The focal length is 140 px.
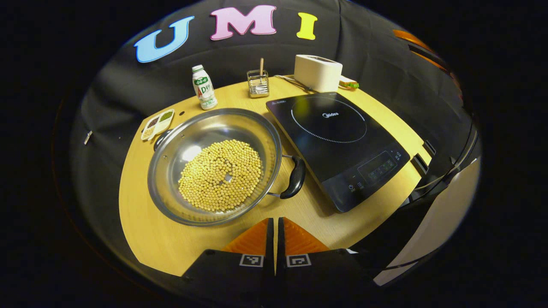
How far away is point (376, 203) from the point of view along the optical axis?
205mm

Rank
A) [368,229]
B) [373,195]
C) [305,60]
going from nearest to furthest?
[368,229]
[373,195]
[305,60]

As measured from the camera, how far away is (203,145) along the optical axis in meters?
0.30

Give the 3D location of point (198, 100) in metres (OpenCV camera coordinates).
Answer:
(-0.341, -0.290, 0.506)

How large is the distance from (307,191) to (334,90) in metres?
0.47

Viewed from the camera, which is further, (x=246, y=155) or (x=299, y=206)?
(x=246, y=155)

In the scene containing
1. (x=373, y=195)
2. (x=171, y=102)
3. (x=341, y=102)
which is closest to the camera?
(x=373, y=195)

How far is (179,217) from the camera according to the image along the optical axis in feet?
0.51

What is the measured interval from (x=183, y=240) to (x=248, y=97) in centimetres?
55.5

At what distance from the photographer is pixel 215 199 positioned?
222 millimetres

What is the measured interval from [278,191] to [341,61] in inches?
35.07

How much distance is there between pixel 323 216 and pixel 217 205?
0.19 meters

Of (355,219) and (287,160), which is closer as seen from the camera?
(355,219)

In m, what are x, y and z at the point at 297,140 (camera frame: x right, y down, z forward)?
(0.047, -0.036, 0.265)

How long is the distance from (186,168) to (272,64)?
0.77 m

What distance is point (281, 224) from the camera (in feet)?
0.38

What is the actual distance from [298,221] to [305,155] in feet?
0.45

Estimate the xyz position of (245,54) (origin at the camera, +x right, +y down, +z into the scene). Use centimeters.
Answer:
(-15.1, -62.8, 52.8)

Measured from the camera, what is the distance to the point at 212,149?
29.3 centimetres

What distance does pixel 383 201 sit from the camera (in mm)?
204

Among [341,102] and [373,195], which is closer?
[373,195]

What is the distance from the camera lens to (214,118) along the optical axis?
30.0 centimetres

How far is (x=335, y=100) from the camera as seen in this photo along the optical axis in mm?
353
